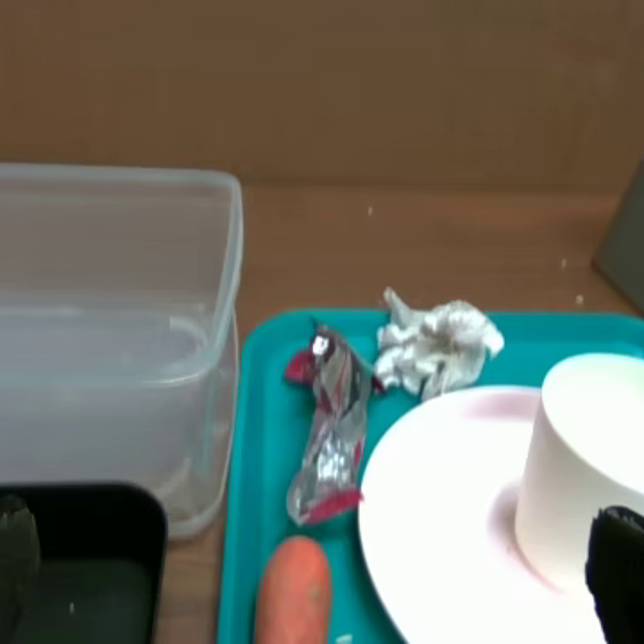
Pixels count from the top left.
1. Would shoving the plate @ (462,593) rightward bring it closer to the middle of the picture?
No.
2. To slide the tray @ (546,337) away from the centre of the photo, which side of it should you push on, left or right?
Left.
